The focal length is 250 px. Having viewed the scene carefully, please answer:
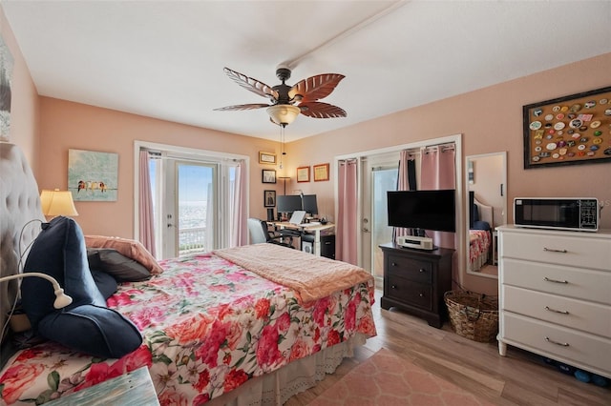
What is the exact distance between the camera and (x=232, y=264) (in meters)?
2.37

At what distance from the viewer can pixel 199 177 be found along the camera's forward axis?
170 inches

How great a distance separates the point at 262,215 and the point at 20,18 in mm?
3710

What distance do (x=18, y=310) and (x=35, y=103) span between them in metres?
2.74

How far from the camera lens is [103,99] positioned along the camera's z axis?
116 inches

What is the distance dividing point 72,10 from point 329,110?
1.91 meters

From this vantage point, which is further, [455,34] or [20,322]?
[455,34]

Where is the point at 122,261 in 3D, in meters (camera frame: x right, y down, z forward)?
(-1.33, 0.43, 1.79)

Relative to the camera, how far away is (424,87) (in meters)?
2.64

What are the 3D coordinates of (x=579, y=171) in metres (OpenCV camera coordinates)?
(2.37, -0.28, 2.12)

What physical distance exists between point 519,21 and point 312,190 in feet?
11.3

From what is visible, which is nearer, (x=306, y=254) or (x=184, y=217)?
(x=306, y=254)

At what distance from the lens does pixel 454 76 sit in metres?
2.42

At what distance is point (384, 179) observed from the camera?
370cm

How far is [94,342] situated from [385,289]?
2.80 metres

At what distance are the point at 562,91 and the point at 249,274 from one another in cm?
320

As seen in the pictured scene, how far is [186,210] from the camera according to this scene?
4.17 metres

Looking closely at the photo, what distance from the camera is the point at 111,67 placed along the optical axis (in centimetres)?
225

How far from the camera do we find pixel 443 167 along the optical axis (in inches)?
116

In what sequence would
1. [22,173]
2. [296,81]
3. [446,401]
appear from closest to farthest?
[22,173]
[446,401]
[296,81]

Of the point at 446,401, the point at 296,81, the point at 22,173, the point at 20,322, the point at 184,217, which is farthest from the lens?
the point at 184,217

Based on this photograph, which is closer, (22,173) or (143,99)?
(22,173)

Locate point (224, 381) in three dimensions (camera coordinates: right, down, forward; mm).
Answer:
(-437, 969, 1330)
